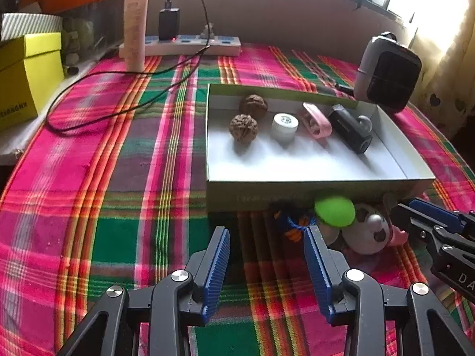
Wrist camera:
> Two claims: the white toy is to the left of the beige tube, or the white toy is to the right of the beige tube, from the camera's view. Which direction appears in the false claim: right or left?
Left.
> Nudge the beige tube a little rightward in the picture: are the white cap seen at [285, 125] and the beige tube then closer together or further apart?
Closer together.
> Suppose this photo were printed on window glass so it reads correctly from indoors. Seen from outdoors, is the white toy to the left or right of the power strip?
Left.
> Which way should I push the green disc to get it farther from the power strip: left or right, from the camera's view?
Right.
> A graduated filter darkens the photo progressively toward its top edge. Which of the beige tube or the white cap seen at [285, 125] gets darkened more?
The beige tube.
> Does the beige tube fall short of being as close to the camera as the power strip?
No.
